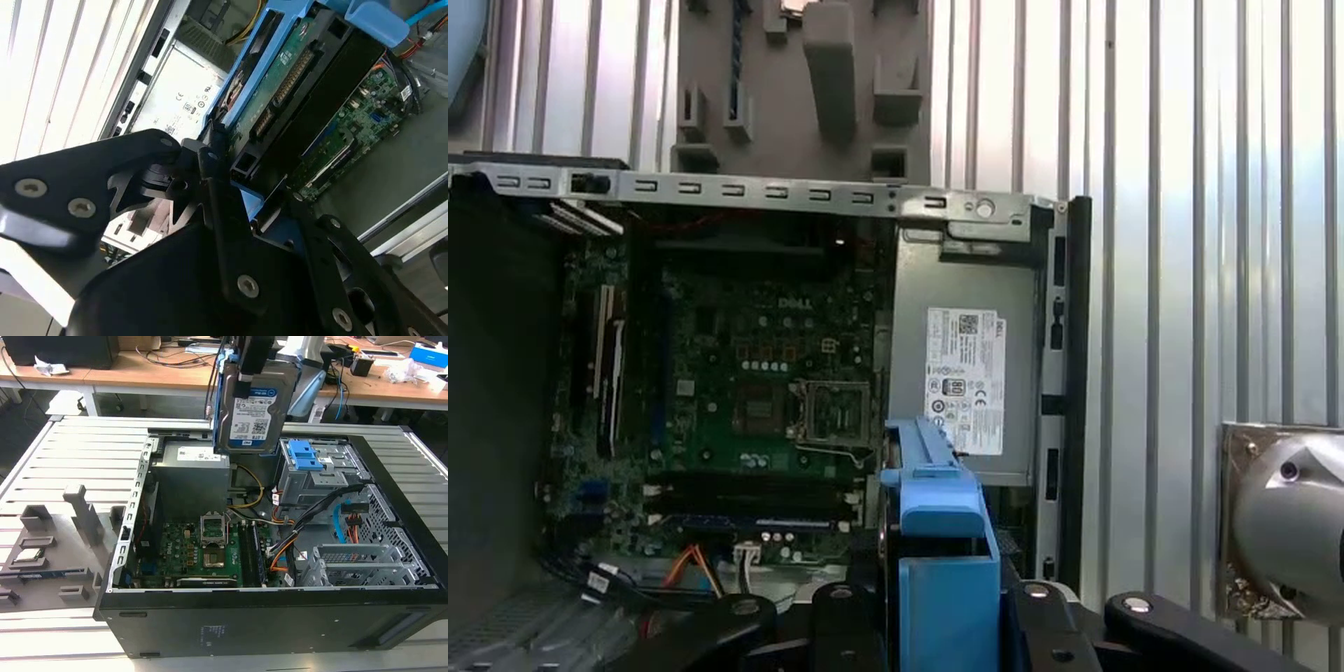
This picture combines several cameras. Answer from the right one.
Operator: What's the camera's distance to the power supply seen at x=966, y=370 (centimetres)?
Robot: about 29.8 cm
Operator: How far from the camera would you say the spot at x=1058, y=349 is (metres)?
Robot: about 0.291 m
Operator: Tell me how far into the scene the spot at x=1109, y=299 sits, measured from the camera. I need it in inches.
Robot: about 18.4 in
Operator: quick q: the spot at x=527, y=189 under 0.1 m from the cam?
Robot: nope
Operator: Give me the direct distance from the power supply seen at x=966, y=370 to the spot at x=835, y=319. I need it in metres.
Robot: about 0.165 m
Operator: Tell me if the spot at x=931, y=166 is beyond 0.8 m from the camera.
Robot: nope
